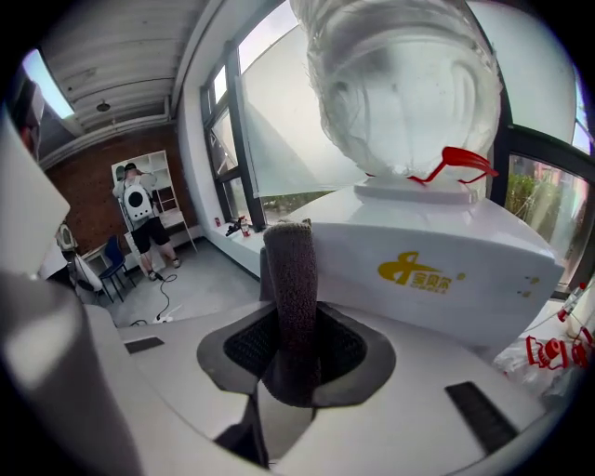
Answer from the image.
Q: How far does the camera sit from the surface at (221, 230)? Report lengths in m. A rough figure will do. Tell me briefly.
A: Maybe 1.9 m.
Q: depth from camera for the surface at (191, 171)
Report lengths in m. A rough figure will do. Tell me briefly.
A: It's 1.8 m away.
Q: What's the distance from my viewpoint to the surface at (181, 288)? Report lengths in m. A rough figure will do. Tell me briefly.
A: I'd estimate 1.4 m.
